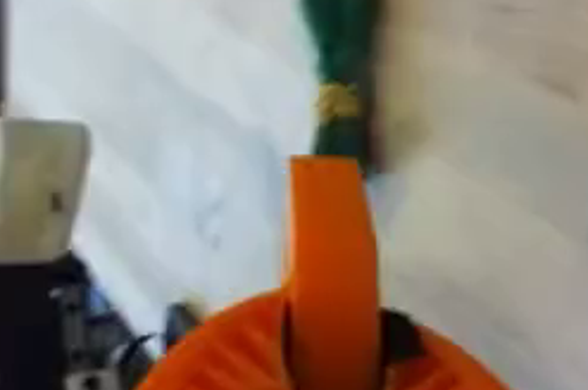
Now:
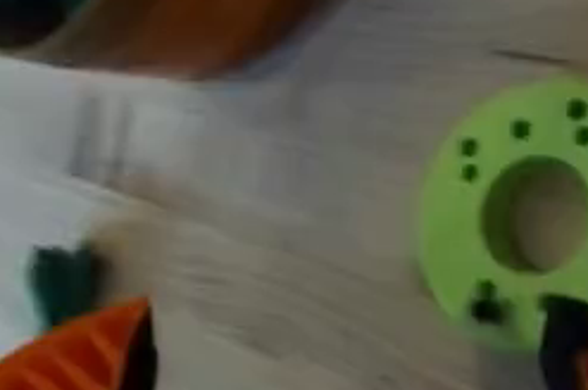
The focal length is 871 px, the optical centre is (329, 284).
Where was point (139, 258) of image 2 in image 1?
out of view
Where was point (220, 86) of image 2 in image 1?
out of view
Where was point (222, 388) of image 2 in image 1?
[512, 136]
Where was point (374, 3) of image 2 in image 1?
out of view
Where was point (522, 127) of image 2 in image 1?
out of view
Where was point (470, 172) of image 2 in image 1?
out of view
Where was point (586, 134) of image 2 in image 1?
out of view
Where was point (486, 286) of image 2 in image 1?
out of view
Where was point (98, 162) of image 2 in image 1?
out of view
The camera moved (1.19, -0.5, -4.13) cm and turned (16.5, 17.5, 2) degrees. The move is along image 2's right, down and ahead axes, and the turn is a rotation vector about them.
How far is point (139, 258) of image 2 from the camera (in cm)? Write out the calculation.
Match in image 1: out of view, so can't triangulate
Depth by eye ≈ 42.1 cm
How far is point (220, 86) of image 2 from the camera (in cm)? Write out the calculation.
Match in image 1: out of view, so can't triangulate
Depth by eye ≈ 39.5 cm
